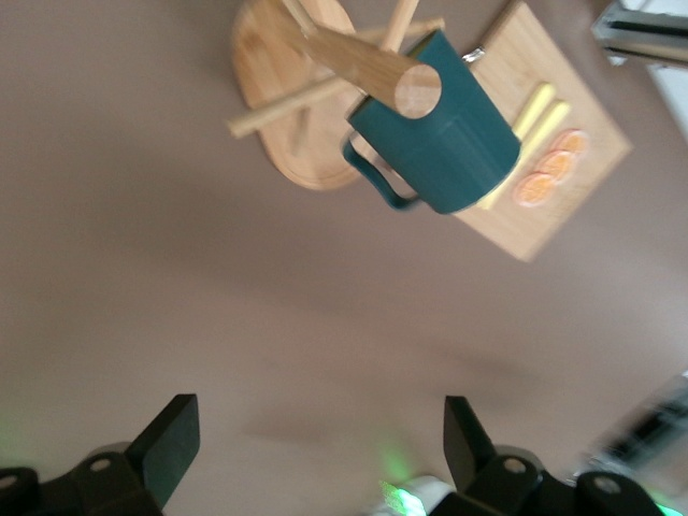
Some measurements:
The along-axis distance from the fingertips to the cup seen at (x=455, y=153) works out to 0.100 metres.
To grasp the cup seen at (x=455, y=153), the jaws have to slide right.
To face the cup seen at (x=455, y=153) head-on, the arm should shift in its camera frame up.
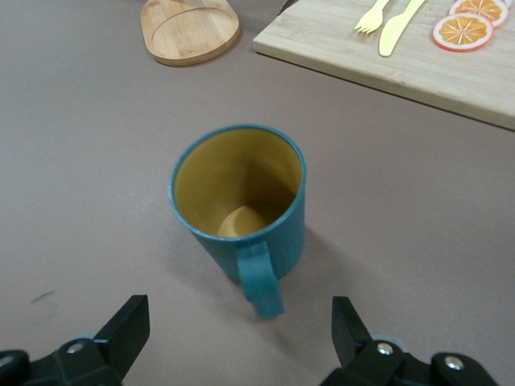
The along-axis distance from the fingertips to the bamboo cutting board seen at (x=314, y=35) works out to 0.242 metres.
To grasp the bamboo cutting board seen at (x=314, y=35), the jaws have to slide right.
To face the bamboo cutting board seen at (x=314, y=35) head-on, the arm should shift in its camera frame up.
